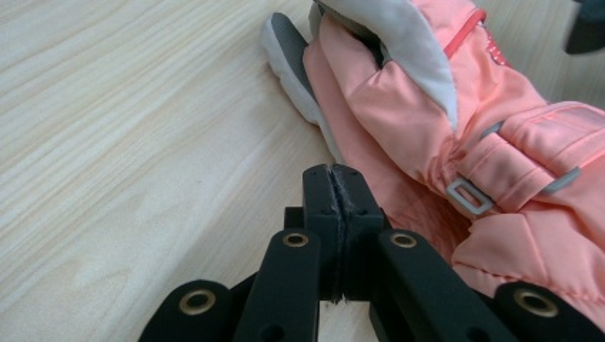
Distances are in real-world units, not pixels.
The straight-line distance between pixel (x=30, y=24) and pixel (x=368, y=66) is 20.9 cm.
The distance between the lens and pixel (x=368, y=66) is 15.0 cm.
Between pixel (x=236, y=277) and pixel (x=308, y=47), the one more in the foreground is pixel (x=236, y=277).
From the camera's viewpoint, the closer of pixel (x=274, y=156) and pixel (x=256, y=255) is pixel (x=256, y=255).
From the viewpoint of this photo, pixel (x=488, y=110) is 14.0 cm away.
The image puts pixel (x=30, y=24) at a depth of 19.1 cm.
